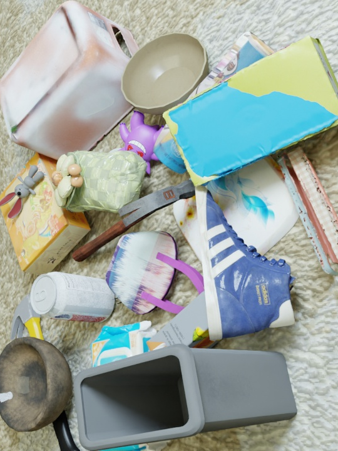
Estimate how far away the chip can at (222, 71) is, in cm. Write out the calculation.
Edge pixels: (256, 36), (164, 164)
True size parallel to the image plane ~ 24.2 cm
Size in pixels = sqrt((256 - 164)**2 + (164 - 36)**2) = 158 px
Focal length ~ 570 px
Depth = focal length * true size / size in pixels = 570 * 24.2 / 158 = 87.3 cm
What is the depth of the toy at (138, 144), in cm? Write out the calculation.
Edge pixels: (119, 125), (158, 160)
True size parallel to the image plane ~ 9.0 cm
Size in pixels = sqrt((158 - 119)**2 + (160 - 125)**2) = 52 px
Depth = focal length * true size / size in pixels = 570 * 9.0 / 52 = 98.7 cm
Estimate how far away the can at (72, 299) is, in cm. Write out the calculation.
Edge pixels: (29, 291), (114, 304)
True size parallel to the image plane ~ 14.7 cm
Size in pixels = sqrt((114 - 29)**2 + (304 - 291)**2) = 86 px
Depth = focal length * true size / size in pixels = 570 * 14.7 / 86 = 97.4 cm
